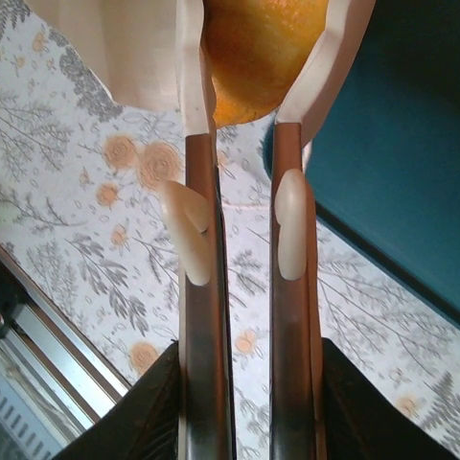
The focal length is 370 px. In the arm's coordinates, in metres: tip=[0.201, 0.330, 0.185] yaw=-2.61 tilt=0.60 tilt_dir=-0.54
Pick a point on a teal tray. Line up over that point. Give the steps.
Teal tray: at (427, 167)
Spot straight below the gripper: (248, 358)
Offset right in the picture ≈ 0.068 m
Offset up in the picture ≈ 0.080 m
Picture right, in the arm's axes = (cos(yaw), sin(yaw)) = (cos(-2.61), sin(-2.61)) = (-0.862, -0.507)
Picture up, in the arm's axes = (-sin(yaw), cos(yaw)) = (0.507, -0.862)
Move = offset right * picture right + offset up * picture up = 0.068 * (-0.862, -0.507) + 0.080 * (0.507, -0.862) = (-0.018, -0.103) m
New position = tip + move = (0.201, 0.330) + (-0.018, -0.103) = (0.183, 0.227) m
Length of the move = sqrt((-0.018)^2 + (-0.103)^2) = 0.105 m
Lined up before the move (within 0.02 m)? 0.105 >= 0.02, so no
